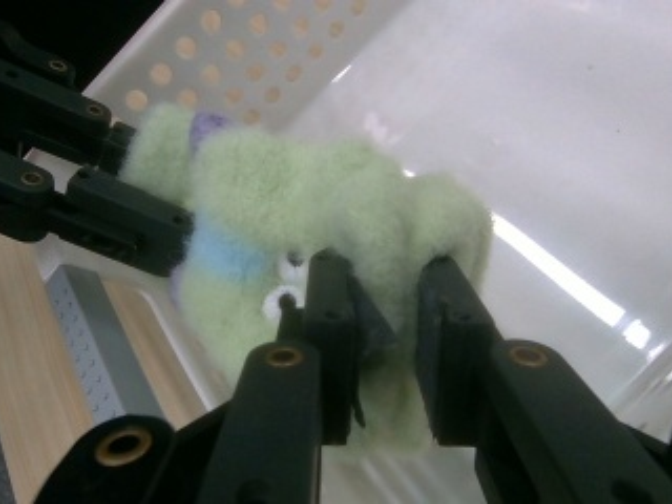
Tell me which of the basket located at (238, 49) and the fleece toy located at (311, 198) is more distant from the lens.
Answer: The basket
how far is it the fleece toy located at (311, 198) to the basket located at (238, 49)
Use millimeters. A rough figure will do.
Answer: 141 millimeters
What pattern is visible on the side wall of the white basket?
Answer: The side wall has rows of round holes.
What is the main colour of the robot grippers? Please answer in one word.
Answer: Black
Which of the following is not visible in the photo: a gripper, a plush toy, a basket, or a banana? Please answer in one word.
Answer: Banana
